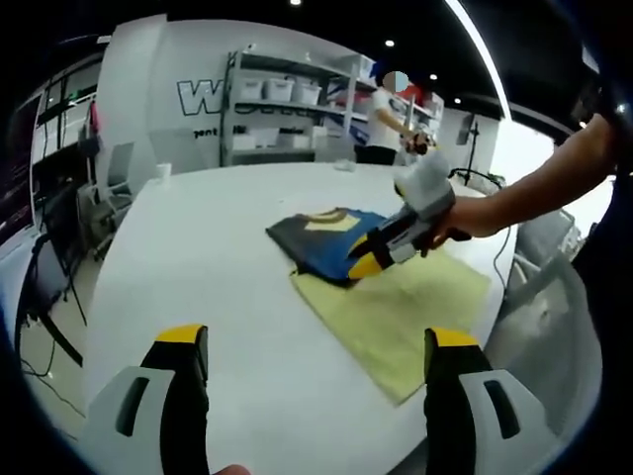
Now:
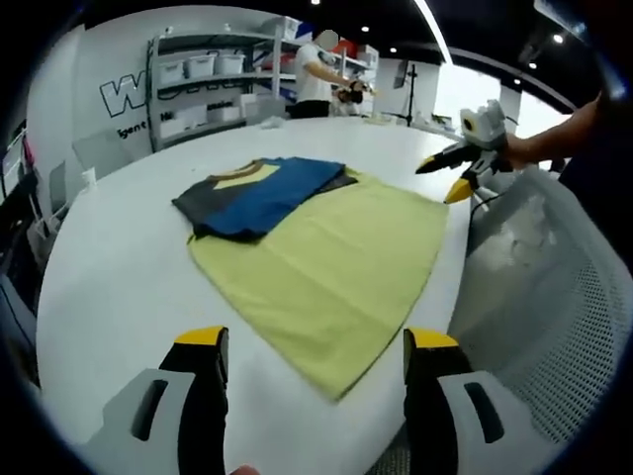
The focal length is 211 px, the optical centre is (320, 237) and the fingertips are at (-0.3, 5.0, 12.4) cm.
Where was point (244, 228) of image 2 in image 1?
[341, 274]
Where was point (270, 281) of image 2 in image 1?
[360, 320]
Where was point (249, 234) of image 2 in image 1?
[347, 281]
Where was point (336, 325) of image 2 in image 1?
[402, 357]
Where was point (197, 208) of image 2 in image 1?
[295, 245]
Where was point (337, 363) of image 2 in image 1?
[400, 381]
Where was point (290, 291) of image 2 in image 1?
[374, 329]
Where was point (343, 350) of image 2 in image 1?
[405, 373]
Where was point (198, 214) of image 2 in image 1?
[298, 252]
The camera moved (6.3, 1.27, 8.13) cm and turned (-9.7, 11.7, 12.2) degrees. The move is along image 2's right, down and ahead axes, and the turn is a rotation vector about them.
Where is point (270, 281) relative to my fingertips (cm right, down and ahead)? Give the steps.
Match in image 1: (360, 320)
Lens distortion: too large to triangulate
Depth ≈ 19.6 cm
Right of the camera ≈ -4.8 cm
Down from the camera ≈ 4.3 cm
From the fingertips = (right, down, depth) - fingertips = (-4.8, 4.3, 19.6) - (-0.3, 5.0, 12.4) = (-4.5, -0.7, 7.2) cm
Between the fingers? no
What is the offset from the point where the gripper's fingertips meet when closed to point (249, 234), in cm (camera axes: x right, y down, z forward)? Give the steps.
Match in image 1: (347, 281)
Lens distortion: small
Corrected for the turn = (347, 281) rotated by (9.7, -11.7, -12.2) degrees = (309, 243)
Parallax in x = 309 - 249 = 60 px
Pixels from centre = 309 - 320 = -11 px
Depth = (focal length * move right - pixels from centre * move ahead) / parallax = (211 * 6.3 - (-11) * 8.13) / 60 = (1329.3 - (-89.43)) / 60 = 1418.73 / 60 = 23.6 cm
Right of the camera ≈ -8.3 cm
Down from the camera ≈ -0.4 cm
From the fingertips = (right, down, depth) - fingertips = (-8.3, -0.4, 23.6) - (-0.3, 5.0, 12.4) = (-8.0, -5.4, 11.2) cm
Between the fingers? no
